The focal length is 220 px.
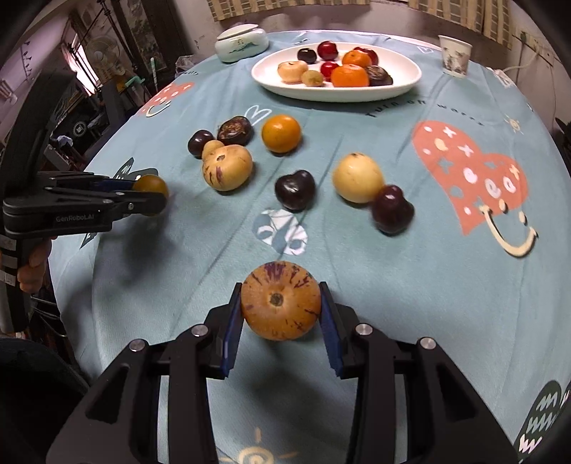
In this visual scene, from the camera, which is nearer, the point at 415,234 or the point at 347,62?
the point at 415,234

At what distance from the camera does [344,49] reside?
29.5 cm

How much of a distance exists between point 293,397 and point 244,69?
497mm

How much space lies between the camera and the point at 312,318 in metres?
0.096

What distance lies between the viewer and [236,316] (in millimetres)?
89

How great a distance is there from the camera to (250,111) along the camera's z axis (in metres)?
0.251

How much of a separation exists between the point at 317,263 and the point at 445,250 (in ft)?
0.318

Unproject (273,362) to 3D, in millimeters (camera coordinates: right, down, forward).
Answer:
(-5, 80, 120)

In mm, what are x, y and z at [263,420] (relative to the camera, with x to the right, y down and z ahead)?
(-12, 117, 99)

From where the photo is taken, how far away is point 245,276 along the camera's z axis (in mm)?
151

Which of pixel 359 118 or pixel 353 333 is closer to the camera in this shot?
pixel 353 333

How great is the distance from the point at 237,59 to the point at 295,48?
179mm

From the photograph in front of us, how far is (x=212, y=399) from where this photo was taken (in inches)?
4.36

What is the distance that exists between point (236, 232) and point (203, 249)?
30 mm

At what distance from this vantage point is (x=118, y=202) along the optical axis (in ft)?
0.394

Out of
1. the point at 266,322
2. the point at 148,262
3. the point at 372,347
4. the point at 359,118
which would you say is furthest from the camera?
the point at 359,118

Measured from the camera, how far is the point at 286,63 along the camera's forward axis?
0.816 feet
